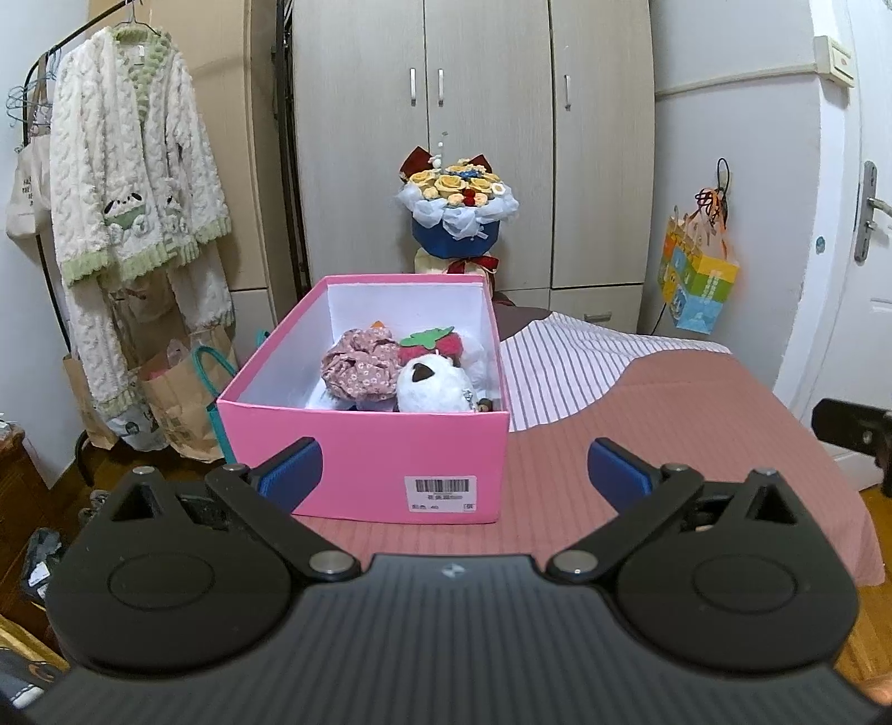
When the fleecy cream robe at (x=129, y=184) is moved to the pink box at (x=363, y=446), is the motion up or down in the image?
down
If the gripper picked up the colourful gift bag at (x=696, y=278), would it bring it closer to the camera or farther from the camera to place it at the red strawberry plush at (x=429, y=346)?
closer
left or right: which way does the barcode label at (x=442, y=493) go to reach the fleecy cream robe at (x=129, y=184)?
left
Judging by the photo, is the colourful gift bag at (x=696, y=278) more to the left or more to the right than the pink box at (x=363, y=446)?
right
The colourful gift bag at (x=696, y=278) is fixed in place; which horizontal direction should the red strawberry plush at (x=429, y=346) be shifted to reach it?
right
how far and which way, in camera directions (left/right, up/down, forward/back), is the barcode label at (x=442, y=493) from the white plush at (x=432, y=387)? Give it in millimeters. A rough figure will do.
10 right, 69 down, 67 back
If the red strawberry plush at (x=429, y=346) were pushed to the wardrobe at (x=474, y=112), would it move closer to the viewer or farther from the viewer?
farther
